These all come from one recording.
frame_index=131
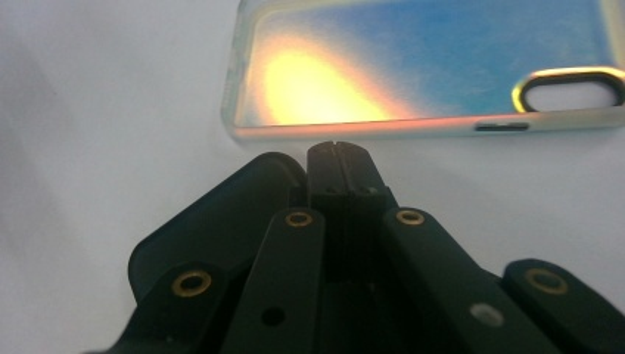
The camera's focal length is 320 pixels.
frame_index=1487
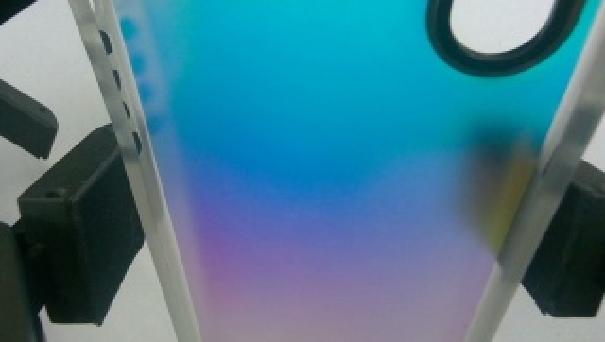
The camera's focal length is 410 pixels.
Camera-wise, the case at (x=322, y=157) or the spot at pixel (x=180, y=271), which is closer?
The case at (x=322, y=157)
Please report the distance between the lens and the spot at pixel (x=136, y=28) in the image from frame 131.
Approximately 17.5cm
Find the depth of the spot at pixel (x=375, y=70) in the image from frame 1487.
Approximately 6.2cm
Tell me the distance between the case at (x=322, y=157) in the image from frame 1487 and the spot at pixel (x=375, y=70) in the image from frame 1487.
Approximately 1.8cm
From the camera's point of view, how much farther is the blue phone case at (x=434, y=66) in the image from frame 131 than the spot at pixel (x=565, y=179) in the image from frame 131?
Approximately 2.2cm
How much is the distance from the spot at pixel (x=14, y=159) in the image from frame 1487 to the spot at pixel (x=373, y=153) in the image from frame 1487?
Approximately 31.4cm
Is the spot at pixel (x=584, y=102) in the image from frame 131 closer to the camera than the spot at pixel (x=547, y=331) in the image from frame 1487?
Yes
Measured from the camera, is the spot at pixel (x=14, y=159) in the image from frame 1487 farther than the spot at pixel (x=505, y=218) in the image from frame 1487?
Yes
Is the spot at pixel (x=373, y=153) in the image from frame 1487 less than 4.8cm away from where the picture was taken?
No
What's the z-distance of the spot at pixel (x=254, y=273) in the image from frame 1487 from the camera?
Approximately 9.3cm
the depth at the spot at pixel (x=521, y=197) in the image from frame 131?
Approximately 10.2cm
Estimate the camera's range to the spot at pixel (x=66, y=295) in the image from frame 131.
Approximately 13.5cm
